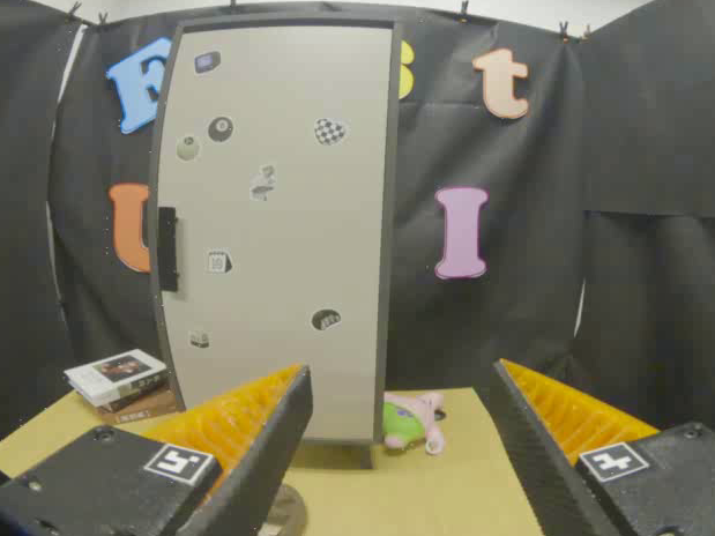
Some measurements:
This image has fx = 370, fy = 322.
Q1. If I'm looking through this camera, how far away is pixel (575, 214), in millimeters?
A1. 972 mm.

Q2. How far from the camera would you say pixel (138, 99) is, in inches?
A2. 39.9 in.

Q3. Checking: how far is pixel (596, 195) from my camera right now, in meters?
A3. 0.881 m.

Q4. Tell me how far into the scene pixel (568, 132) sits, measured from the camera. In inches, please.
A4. 36.3 in.

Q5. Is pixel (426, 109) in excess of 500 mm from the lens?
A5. Yes.

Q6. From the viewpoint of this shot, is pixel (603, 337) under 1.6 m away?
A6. Yes.

